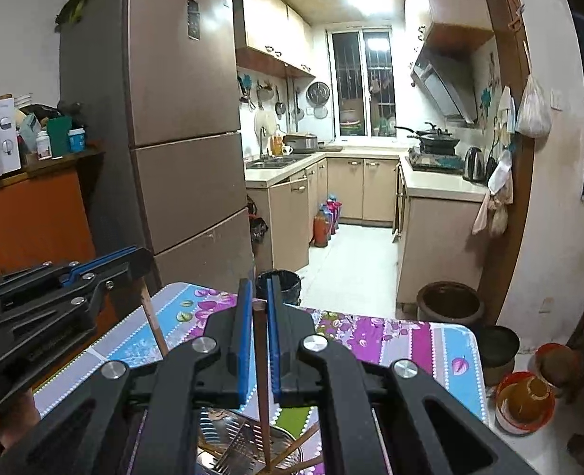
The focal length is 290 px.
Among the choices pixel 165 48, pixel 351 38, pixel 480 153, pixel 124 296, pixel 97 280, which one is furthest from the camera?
pixel 351 38

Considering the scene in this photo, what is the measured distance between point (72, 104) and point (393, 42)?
10.684 feet

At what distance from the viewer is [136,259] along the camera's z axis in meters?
0.159

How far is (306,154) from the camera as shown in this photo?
2.794m

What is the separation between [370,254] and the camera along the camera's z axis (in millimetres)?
2487

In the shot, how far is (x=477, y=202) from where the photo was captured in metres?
1.291

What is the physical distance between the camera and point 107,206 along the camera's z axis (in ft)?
2.924

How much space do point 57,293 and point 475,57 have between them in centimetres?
219.0

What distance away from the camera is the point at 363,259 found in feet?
7.914

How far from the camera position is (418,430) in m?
0.050

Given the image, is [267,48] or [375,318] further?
[267,48]

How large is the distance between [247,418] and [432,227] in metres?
1.431

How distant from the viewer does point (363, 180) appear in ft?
9.489

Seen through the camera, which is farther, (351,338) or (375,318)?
(375,318)

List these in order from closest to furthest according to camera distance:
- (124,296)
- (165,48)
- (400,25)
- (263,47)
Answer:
(165,48), (124,296), (263,47), (400,25)

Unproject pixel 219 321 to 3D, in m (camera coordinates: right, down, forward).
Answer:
(-0.024, 0.029, 0.095)

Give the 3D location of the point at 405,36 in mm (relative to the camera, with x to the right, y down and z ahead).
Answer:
(1357, -2194, 2512)

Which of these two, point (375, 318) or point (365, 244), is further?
point (365, 244)

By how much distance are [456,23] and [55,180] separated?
185.4 cm

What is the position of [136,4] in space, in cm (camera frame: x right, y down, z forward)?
(-44.8, -69.7, 56.6)

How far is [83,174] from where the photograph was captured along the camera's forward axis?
35.92 inches

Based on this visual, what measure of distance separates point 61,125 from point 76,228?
1.163ft

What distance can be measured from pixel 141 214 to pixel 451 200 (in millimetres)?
1400
